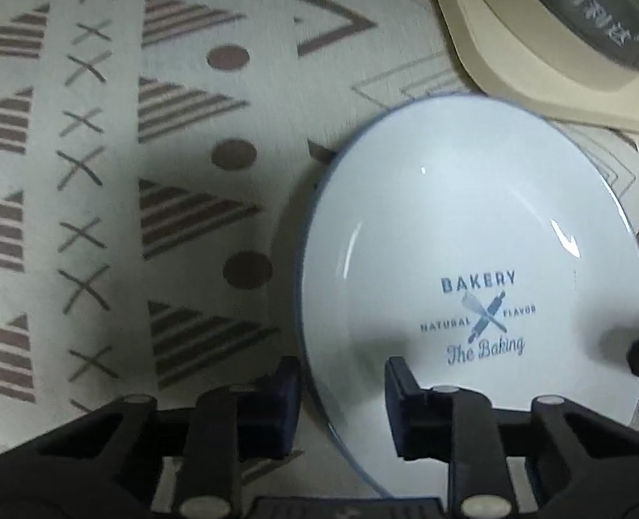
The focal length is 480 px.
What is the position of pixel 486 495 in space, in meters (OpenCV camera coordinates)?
(0.024, 0.035, 0.062)

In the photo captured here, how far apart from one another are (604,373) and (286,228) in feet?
0.548

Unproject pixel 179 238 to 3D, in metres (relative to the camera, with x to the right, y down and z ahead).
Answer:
(-0.053, -0.008, 0.176)

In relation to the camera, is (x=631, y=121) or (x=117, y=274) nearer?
(x=117, y=274)

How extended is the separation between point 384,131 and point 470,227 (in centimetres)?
6.7

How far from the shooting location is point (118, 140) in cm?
17.5

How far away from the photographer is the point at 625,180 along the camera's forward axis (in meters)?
0.258

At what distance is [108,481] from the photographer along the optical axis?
0.208 feet

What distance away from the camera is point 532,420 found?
92mm

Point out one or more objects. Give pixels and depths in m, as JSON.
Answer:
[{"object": "round white BAKERY-printed plate", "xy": [474, 237], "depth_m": 0.211}]

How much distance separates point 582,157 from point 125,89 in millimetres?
210

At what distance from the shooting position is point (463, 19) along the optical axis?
0.704 ft

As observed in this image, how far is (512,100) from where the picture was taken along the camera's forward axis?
22.1cm

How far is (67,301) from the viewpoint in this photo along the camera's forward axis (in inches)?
6.21

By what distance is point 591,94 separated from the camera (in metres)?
0.230

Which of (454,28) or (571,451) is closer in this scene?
(571,451)

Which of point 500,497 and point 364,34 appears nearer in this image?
point 500,497

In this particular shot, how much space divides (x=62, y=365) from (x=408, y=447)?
12.3 centimetres
